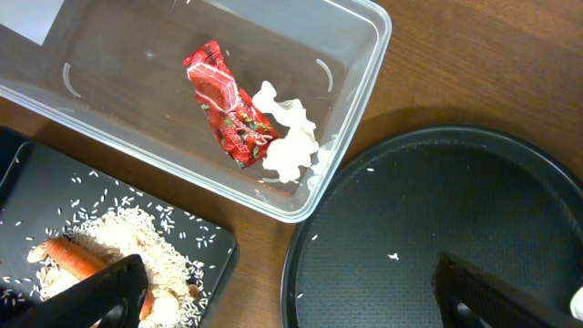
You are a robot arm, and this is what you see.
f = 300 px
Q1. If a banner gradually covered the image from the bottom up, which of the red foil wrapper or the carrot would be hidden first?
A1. the carrot

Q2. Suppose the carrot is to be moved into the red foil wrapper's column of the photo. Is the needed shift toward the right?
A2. yes

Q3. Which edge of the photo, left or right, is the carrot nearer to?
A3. left

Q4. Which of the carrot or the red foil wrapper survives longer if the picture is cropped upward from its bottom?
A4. the red foil wrapper

